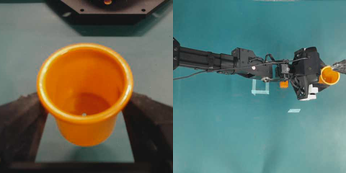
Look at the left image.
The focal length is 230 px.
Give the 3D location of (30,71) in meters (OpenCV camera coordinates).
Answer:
(-0.059, -0.015, 0.239)

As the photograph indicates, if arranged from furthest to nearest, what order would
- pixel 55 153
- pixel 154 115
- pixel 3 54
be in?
pixel 3 54 → pixel 55 153 → pixel 154 115

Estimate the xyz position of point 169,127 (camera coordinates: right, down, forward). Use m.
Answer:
(0.034, 0.017, 0.094)

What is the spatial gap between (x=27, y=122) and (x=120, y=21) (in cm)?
19.5

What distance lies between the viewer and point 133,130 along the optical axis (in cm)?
12.5

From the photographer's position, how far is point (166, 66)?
23.9 centimetres

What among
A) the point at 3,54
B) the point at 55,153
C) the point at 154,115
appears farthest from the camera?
the point at 3,54

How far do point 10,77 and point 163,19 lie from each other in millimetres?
194

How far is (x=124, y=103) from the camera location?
0.112 meters

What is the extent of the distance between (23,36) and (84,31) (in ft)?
0.239

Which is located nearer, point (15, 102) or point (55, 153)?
point (15, 102)

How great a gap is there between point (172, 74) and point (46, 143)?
0.140m

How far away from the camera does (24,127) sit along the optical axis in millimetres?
113

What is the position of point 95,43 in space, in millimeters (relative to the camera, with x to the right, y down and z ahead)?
(10, -49, 261)

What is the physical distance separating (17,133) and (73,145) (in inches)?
3.37

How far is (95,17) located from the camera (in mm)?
265

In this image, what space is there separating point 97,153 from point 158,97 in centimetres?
7.9

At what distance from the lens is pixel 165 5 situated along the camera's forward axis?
297 mm

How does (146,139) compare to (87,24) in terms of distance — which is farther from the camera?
(87,24)

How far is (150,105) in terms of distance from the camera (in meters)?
0.120

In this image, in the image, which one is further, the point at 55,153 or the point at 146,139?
the point at 55,153

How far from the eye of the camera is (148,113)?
11.2 cm

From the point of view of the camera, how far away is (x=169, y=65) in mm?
239
